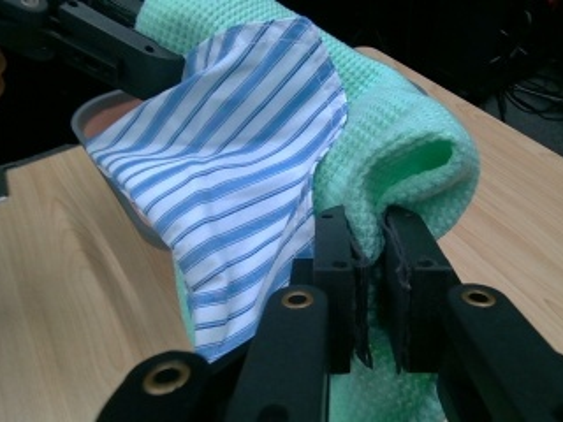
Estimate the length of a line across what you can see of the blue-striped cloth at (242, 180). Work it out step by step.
Actual size ~ 6.1 cm
Endpoints: (156, 228), (342, 126)
Size in the image = sqrt((342 - 156)**2 + (228 - 126)**2) = 212 px
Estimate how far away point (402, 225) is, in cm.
9.0
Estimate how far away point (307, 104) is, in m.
0.122
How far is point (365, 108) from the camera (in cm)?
10.8
